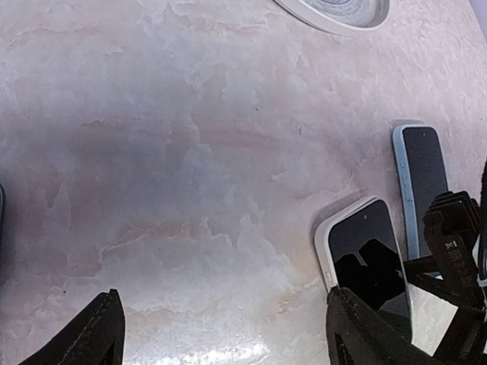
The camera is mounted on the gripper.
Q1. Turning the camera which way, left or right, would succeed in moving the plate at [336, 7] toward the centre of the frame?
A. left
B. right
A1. B. right

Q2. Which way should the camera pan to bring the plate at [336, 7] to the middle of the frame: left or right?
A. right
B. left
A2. A. right

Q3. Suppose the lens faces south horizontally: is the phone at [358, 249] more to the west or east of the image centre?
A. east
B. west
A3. B. west

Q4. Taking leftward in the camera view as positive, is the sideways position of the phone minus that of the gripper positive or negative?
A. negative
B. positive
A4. A. negative

